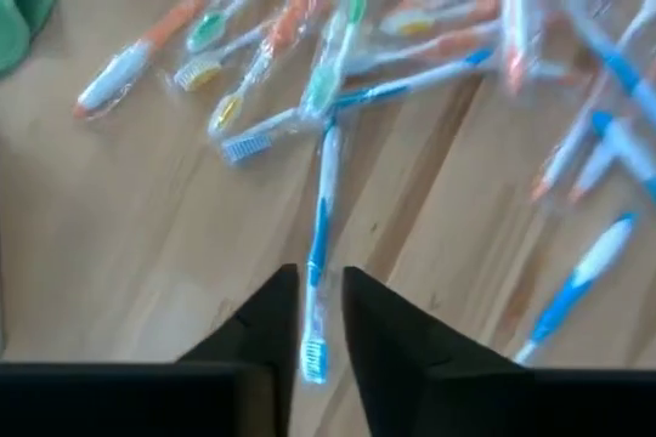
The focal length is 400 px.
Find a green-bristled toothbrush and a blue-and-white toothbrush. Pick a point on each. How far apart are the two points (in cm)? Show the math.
Green-bristled toothbrush: pixel (343, 34), depth ≈ 24.4 cm
Blue-and-white toothbrush: pixel (312, 341), depth ≈ 26.8 cm
Offset in the image plane ≈ 19.9 cm
Depth offset = 26.8 − 24.4 = 2.4 cm
Total distance = √(offset in the image plane² + depth offset²) = √(19.9² + 2.4²) = 20.0 cm
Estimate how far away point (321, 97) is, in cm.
23.3
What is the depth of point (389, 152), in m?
0.274
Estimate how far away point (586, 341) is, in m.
0.287
